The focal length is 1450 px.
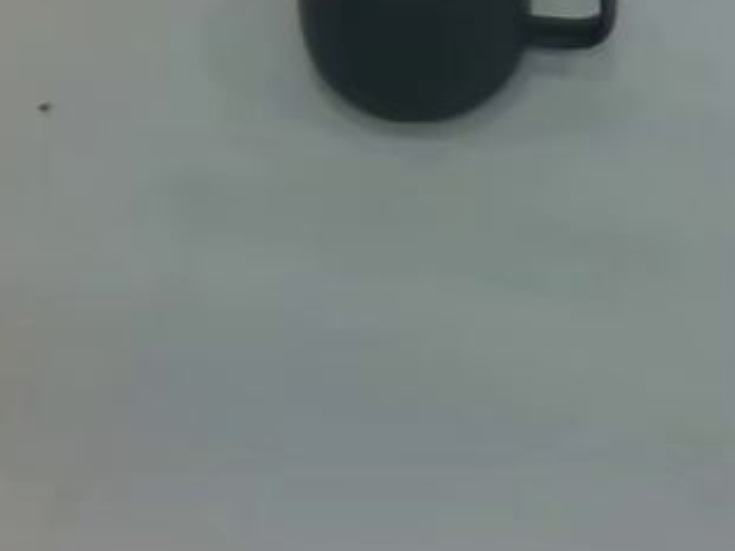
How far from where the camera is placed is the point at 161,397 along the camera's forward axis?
534 millimetres

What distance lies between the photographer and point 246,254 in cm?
56.3

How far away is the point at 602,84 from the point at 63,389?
0.807 feet

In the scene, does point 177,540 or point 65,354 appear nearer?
point 177,540

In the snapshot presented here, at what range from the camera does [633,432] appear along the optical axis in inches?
20.17

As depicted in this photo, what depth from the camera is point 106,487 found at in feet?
1.697

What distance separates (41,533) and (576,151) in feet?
0.815

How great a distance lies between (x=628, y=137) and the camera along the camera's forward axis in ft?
1.893

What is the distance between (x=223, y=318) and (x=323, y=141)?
0.088 m

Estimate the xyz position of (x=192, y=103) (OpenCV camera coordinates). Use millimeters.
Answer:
(-72, -71, 602)

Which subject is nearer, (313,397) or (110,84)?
(313,397)

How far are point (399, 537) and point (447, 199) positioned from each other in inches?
5.52

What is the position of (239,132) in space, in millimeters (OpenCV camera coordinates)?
(-52, -58, 592)

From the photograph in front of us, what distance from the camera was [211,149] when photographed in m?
0.589

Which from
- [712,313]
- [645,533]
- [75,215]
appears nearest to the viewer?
[645,533]

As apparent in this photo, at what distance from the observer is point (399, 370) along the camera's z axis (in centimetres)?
53.2

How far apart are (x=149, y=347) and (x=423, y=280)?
0.106 meters

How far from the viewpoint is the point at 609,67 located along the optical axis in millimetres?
596

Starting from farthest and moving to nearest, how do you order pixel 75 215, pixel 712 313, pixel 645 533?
pixel 75 215, pixel 712 313, pixel 645 533

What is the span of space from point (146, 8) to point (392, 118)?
0.124 m

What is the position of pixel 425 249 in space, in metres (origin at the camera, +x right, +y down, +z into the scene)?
(0.022, -0.010, 0.557)

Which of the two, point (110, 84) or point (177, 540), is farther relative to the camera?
point (110, 84)

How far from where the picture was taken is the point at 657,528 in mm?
494
